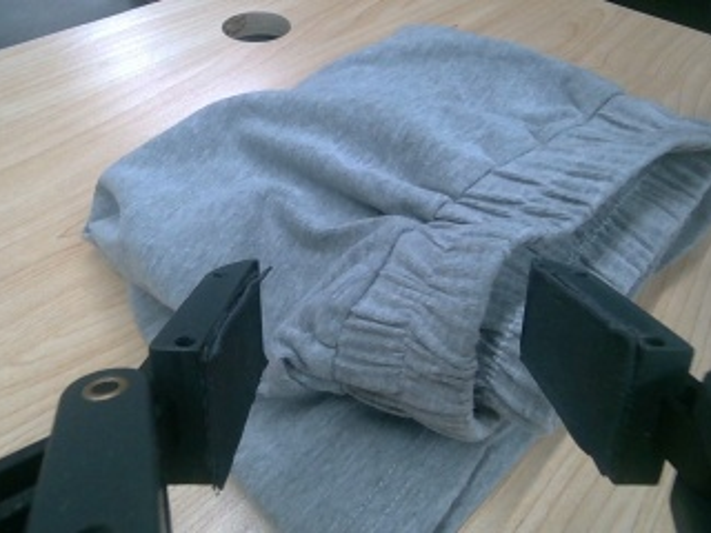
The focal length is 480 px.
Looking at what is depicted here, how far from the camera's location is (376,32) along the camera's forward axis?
351mm

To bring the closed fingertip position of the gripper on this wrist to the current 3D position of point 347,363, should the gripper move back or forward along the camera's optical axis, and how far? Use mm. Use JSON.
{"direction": "forward", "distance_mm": 24}

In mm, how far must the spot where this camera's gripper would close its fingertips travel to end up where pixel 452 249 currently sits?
34

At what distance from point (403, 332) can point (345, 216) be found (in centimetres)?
5.6

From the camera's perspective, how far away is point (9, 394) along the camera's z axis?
0.162 metres

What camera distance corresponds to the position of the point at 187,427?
0.070 metres

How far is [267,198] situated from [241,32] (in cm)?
23.8

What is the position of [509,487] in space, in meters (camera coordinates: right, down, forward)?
(0.049, 0.070, 0.153)

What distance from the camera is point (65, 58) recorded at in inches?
12.02

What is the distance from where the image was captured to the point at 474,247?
131 mm

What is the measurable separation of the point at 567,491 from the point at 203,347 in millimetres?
136

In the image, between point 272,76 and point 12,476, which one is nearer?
point 12,476

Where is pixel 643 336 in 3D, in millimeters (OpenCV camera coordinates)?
(41, 10, 69)

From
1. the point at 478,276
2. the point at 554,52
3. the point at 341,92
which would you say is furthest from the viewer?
the point at 554,52

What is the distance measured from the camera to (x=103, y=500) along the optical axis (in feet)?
0.156

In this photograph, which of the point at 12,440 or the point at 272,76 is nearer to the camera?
the point at 12,440

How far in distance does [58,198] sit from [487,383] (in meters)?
0.209

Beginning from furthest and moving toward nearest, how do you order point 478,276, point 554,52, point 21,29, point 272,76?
point 21,29, point 554,52, point 272,76, point 478,276

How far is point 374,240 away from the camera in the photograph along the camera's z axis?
15.0 centimetres

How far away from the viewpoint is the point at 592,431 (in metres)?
0.076

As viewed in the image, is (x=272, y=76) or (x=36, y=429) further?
(x=272, y=76)

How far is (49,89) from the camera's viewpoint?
0.282 m

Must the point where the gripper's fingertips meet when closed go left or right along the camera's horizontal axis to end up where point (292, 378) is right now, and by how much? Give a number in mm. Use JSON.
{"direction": "left", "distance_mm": 26}

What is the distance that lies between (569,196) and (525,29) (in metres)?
0.267

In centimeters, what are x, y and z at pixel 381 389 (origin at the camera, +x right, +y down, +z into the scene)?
(0.7, 3.5, 13.7)

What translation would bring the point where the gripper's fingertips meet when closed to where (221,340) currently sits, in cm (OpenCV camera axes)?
(-2.7, 0.4, -4.0)

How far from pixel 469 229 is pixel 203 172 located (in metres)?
0.110
